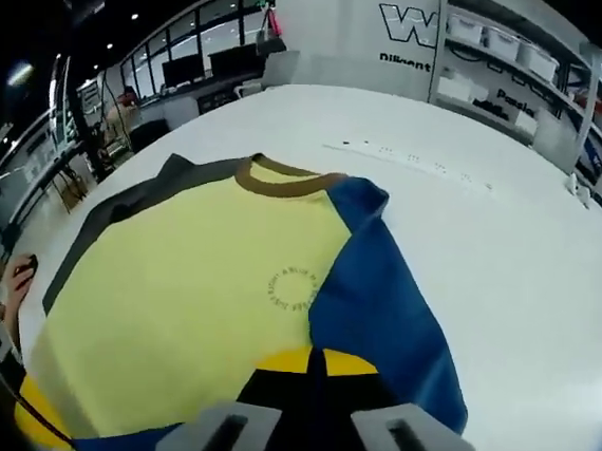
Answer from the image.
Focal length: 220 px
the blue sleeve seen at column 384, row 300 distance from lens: 13 cm
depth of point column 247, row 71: 200 cm
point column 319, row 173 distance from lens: 25 cm
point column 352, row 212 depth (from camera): 19 cm
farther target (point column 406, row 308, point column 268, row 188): point column 268, row 188
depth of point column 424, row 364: 9 cm
